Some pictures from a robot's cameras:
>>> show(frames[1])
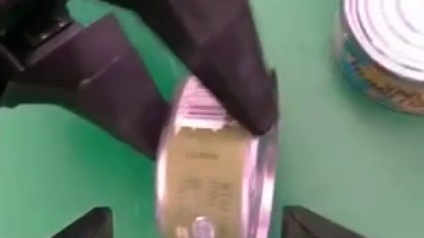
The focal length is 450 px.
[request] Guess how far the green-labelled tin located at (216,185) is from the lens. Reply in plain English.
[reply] Along the camera's viewing axis, the green-labelled tin located at (216,185) is 14.8 centimeters out.
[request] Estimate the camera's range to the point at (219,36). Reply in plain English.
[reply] The image puts the point at (219,36) at a depth of 13.3 centimeters.
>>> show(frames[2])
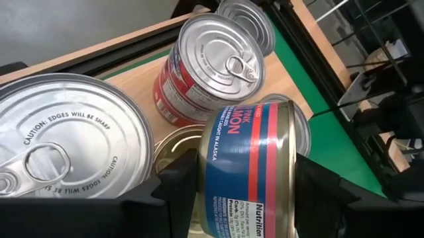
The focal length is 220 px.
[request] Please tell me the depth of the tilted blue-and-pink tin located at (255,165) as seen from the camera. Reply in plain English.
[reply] The distance between the camera and the tilted blue-and-pink tin located at (255,165) comes out to 8.9 centimeters.
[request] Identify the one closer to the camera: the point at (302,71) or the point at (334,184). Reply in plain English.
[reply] Measured from the camera, the closer of the point at (302,71) and the point at (334,184) is the point at (334,184).
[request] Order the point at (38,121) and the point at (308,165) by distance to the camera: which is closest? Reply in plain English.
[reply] Between the point at (38,121) and the point at (308,165), the one more in the foreground is the point at (308,165).
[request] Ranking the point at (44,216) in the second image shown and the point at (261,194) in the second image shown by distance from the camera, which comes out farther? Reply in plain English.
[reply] Measured from the camera, the farther of the point at (44,216) in the second image shown and the point at (261,194) in the second image shown is the point at (261,194) in the second image shown.
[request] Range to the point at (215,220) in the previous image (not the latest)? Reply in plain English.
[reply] The camera is separated from the point at (215,220) in the previous image (not the latest) by 15.0 centimeters.
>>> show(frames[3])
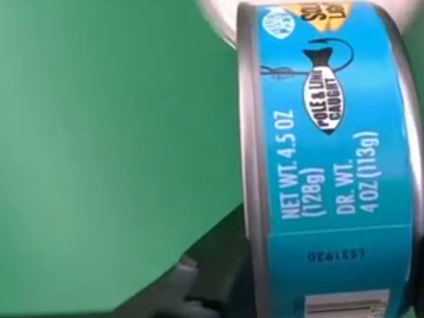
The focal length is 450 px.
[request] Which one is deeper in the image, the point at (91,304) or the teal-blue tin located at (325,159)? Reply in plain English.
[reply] In this photo, of the teal-blue tin located at (325,159) and the point at (91,304), the more distant one is the point at (91,304).
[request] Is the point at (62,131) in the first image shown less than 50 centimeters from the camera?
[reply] Yes
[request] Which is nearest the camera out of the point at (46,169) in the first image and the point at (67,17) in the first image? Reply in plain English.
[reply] For the point at (46,169) in the first image versus the point at (67,17) in the first image, closer to the camera is the point at (67,17) in the first image.
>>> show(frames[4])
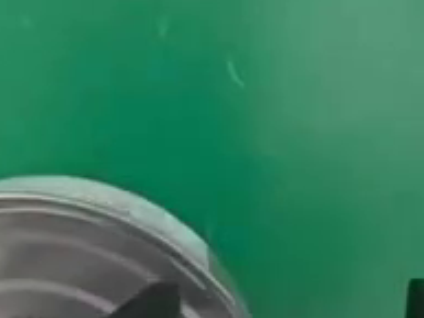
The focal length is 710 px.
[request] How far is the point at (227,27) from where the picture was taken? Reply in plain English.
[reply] In camera coordinates, the point at (227,27) has a depth of 14.0 centimeters.
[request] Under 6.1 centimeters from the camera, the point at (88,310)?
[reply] No
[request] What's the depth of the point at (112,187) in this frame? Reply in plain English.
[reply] Relative to the camera, the point at (112,187) sits at a depth of 14.2 centimeters.
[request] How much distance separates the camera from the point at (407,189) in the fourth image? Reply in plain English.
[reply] Seen from the camera, the point at (407,189) in the fourth image lies at a depth of 14.5 centimeters.
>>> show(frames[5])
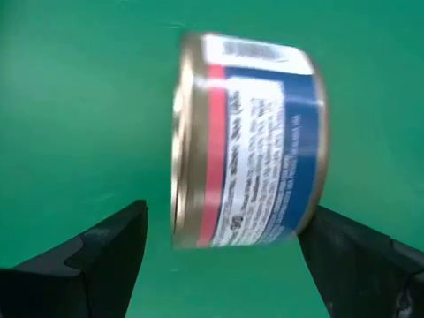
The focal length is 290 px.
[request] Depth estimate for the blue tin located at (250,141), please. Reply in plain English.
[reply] From the lens, the blue tin located at (250,141) is about 7.7 centimeters away.
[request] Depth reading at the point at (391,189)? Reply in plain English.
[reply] The range from the camera to the point at (391,189) is 17.5 centimeters.
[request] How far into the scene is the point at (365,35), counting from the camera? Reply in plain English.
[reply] As far as I can tell, the point at (365,35) is 16.8 centimeters from the camera.
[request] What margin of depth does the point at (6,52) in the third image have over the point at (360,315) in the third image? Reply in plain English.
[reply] Relative to the point at (360,315) in the third image, the point at (6,52) in the third image is further back by 16.9 centimeters.
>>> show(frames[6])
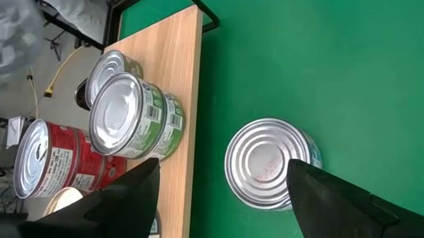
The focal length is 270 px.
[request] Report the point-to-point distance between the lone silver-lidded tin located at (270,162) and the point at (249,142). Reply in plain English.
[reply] Between the lone silver-lidded tin located at (270,162) and the point at (249,142), the distance is 2.8 centimeters.
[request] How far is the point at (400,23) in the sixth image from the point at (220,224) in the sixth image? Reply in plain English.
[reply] The point at (400,23) in the sixth image and the point at (220,224) in the sixth image are 25.1 centimeters apart.
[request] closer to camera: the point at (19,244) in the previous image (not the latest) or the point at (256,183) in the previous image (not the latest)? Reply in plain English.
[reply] Between the point at (19,244) in the previous image (not the latest) and the point at (256,183) in the previous image (not the latest), the lens is nearest to the point at (256,183) in the previous image (not the latest).
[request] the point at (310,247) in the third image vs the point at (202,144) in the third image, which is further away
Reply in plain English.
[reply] Looking at the point at (310,247) in the third image and the point at (202,144) in the third image, the one further back is the point at (202,144) in the third image.
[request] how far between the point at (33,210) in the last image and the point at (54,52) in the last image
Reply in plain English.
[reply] The distance from the point at (33,210) in the last image to the point at (54,52) in the last image is 156.6 centimeters.
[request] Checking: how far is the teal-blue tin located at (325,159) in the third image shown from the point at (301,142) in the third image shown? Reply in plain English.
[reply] Between the teal-blue tin located at (325,159) in the third image shown and the point at (301,142) in the third image shown, the distance is 0.5 centimeters.
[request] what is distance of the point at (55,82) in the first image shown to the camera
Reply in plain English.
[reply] The image puts the point at (55,82) in the first image shown at a depth of 16.9 centimeters.
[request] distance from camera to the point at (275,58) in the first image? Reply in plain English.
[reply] The distance between the camera and the point at (275,58) in the first image comes out to 25.0 centimeters.
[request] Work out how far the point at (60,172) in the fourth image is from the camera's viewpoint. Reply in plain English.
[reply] The point at (60,172) in the fourth image appears at a camera distance of 14.1 centimeters.
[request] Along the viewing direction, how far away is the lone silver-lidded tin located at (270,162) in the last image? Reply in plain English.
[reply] The depth of the lone silver-lidded tin located at (270,162) in the last image is 24.0 centimeters.
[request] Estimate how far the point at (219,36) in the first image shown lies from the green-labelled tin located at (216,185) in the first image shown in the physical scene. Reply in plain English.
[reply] In the real scene, the green-labelled tin located at (216,185) in the first image shown and the point at (219,36) in the first image shown are separated by 4.8 centimeters, point to point.
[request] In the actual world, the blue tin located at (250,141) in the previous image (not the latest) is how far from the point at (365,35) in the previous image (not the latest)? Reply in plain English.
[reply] The actual distance between the blue tin located at (250,141) in the previous image (not the latest) and the point at (365,35) in the previous image (not the latest) is close to 13.4 centimeters.
